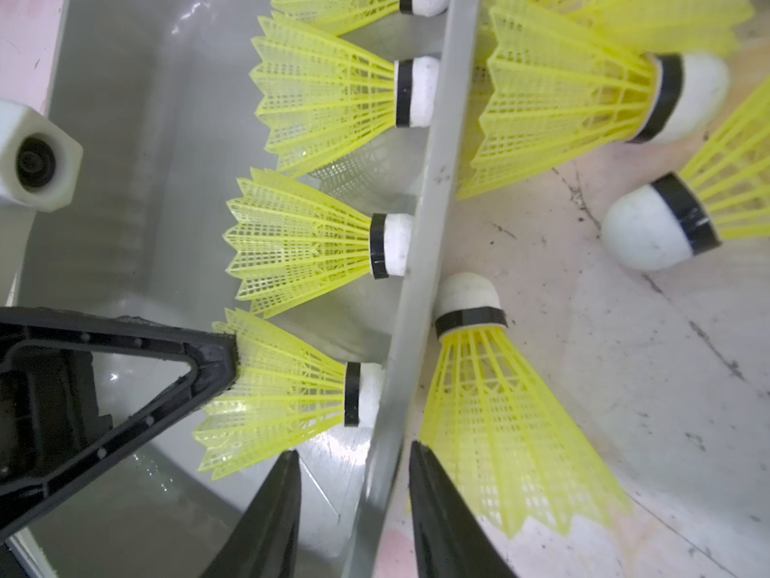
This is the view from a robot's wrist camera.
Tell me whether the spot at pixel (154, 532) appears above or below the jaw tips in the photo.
Below.
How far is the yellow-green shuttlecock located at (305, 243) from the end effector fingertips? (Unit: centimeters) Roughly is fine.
8 centimeters.
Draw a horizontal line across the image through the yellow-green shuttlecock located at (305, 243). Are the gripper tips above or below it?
Below.
